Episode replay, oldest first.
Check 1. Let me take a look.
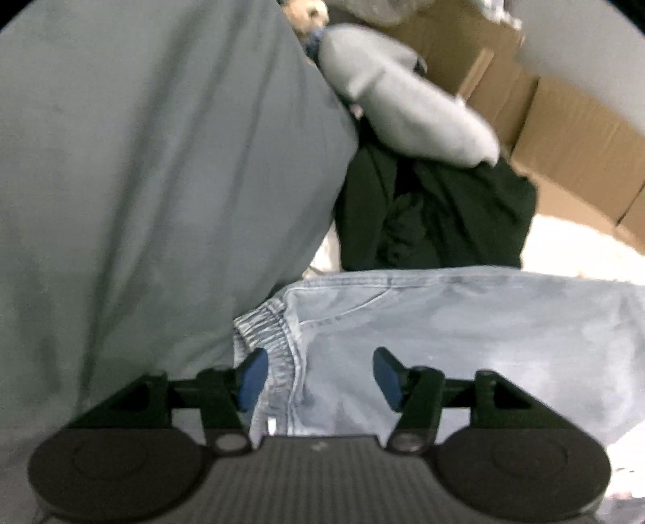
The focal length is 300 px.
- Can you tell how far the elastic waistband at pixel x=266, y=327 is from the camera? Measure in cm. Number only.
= 28.8
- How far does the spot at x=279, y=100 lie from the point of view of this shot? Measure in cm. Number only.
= 22.2
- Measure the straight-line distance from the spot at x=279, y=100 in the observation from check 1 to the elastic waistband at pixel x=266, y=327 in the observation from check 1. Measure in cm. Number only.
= 21.2
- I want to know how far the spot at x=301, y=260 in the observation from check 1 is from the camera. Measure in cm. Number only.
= 31.5
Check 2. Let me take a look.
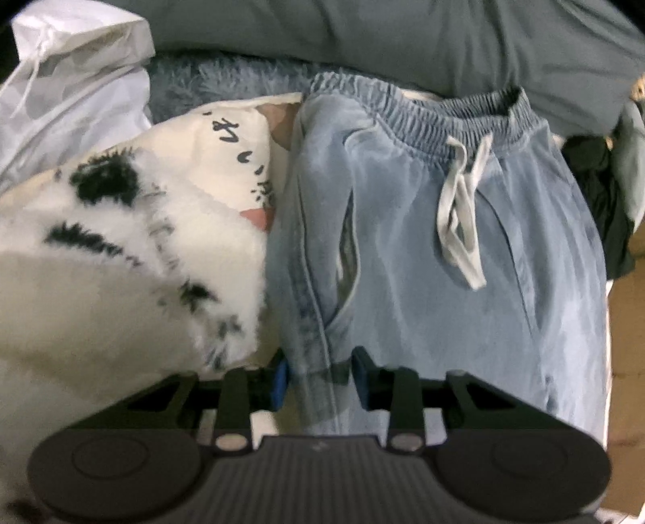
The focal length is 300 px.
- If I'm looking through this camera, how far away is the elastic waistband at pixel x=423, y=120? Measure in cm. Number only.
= 19.8
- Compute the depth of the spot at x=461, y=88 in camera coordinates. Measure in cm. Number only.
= 24.3
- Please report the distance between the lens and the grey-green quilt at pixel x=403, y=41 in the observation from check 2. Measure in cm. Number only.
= 19.2
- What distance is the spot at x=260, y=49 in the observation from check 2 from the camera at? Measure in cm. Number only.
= 18.3
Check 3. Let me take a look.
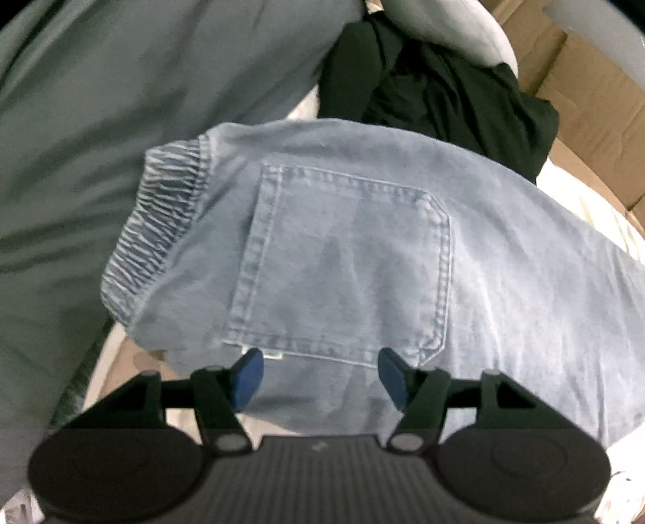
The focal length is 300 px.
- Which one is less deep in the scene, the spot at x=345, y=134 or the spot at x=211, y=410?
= spot at x=211, y=410
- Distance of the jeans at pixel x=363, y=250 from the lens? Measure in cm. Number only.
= 21.2
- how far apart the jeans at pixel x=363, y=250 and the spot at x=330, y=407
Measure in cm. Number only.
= 11.2
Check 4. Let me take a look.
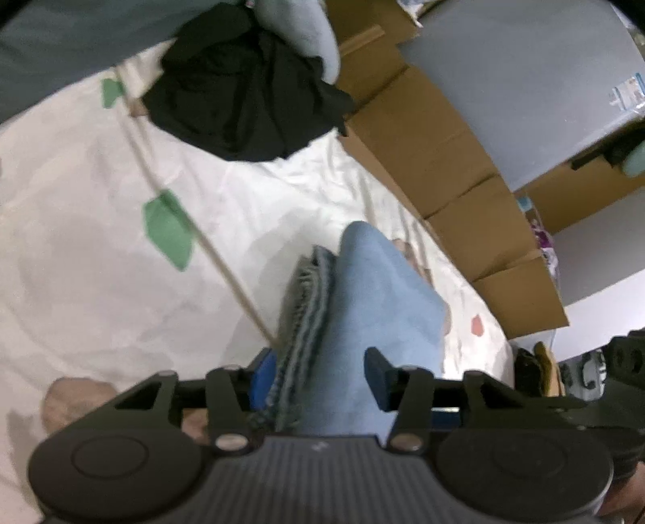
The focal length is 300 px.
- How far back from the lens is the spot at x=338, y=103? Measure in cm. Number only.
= 40.0
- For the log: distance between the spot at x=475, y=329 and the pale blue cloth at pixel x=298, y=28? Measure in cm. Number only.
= 66.0
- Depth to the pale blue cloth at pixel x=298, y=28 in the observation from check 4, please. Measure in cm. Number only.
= 31.9
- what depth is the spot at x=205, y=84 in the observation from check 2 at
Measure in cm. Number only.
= 18.3
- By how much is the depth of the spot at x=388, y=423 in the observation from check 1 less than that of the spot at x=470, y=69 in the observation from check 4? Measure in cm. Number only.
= 18.6
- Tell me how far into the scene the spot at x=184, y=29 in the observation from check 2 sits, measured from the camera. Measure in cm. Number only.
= 14.3
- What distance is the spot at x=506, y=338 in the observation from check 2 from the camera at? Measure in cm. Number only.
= 20.5
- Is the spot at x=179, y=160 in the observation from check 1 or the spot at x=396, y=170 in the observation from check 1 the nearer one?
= spot at x=179, y=160 in the observation from check 1
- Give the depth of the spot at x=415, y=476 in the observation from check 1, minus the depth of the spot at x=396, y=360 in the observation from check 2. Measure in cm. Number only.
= -12.8
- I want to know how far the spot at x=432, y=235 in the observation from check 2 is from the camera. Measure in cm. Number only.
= 19.9
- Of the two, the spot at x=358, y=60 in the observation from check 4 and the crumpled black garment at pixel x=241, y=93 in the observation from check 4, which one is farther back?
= spot at x=358, y=60 in the observation from check 4
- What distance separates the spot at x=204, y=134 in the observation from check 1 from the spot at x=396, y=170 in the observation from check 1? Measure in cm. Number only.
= 23.1
